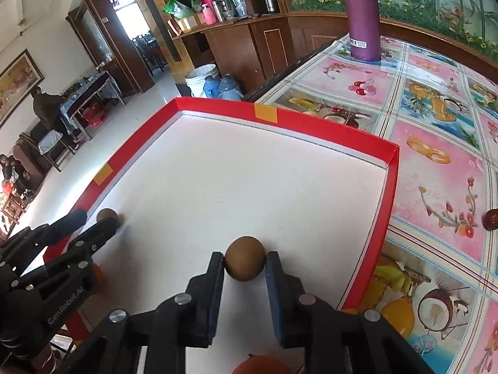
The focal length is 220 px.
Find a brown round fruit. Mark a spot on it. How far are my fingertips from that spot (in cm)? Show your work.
Where the fingertips would meet: pixel (244, 264), depth ≈ 12.9 cm
Brown round fruit: pixel (244, 258), depth ≈ 11.5 cm
Forward = object depth − fingertip depth = 11.5 − 12.9 = -1.4 cm
Right of the fingertips ≈ 0.0 cm
Down from the fingertips ≈ -0.8 cm
Straight-line distance = √(forward² + right² + down²) = √((-1.4)² + 0.0² + (-0.8)²) = 1.6 cm
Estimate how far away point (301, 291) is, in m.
0.085
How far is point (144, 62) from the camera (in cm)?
269.9
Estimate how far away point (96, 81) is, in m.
2.354
